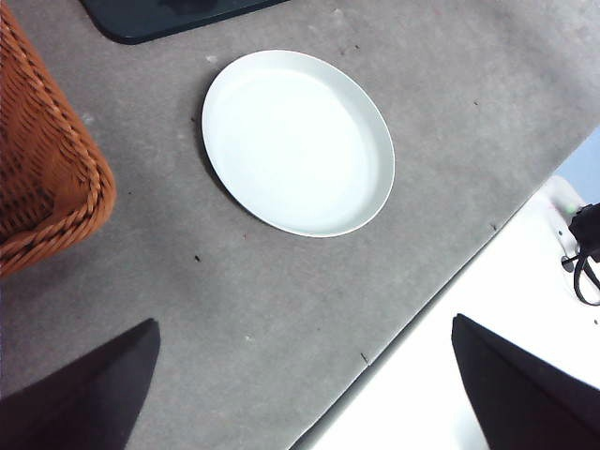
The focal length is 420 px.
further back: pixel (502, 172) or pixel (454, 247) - pixel (502, 172)
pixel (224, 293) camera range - 33 cm
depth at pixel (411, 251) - 41 cm
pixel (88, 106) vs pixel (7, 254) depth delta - 11 cm
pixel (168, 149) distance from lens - 35 cm
